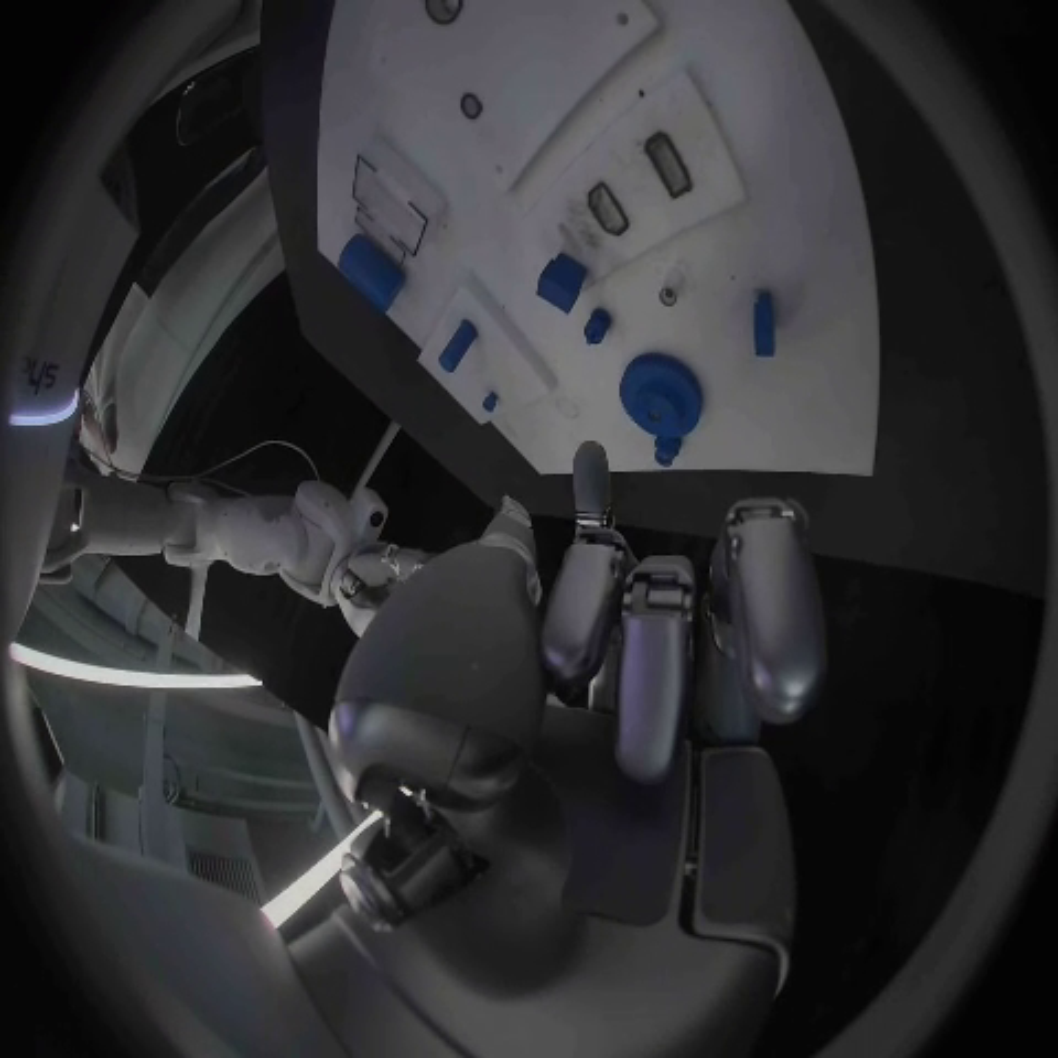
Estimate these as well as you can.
Q: The gear at 662,397 — how wide is it in reality, in centimetres?
A: 5.9
